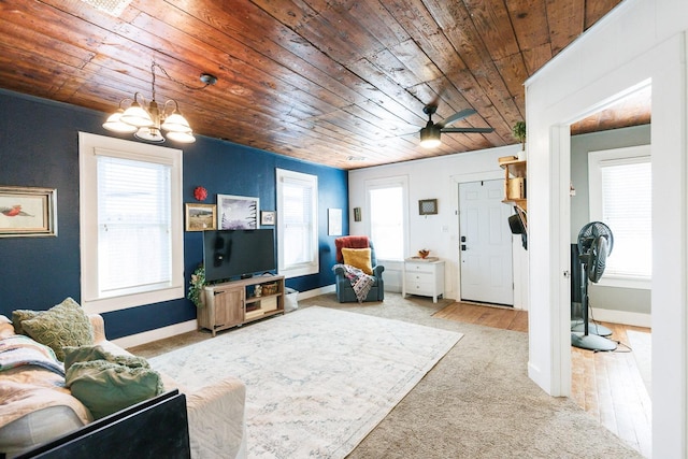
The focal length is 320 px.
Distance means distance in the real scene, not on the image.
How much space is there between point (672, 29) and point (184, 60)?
2673 millimetres

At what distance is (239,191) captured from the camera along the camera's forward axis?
4703 millimetres

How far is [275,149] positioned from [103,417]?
430 cm

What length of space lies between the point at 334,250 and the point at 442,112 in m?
3.74

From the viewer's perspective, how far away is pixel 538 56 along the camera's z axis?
7.47ft

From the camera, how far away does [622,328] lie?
3943 millimetres

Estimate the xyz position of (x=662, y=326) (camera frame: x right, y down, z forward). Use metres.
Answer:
(1.42, 0.43, 1.44)

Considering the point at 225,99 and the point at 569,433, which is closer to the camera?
the point at 569,433

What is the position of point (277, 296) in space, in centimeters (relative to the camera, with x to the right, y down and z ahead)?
(-96, 97, 473)

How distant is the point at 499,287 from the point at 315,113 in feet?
12.8

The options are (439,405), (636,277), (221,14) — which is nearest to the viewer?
(221,14)

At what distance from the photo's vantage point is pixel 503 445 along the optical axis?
188 cm

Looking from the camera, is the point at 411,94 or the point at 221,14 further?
the point at 411,94

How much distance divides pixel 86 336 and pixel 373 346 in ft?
8.03

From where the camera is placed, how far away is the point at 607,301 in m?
4.20

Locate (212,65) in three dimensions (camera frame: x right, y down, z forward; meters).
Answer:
(-0.94, -1.17, 2.31)

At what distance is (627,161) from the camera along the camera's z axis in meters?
4.01

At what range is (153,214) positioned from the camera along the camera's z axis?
150 inches

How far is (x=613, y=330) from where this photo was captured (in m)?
3.88

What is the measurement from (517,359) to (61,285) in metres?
4.37

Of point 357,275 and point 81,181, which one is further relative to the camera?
point 357,275

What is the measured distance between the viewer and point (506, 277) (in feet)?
16.6

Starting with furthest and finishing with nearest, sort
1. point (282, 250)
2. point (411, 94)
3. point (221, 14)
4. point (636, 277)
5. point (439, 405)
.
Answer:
point (282, 250) > point (636, 277) > point (411, 94) > point (439, 405) > point (221, 14)
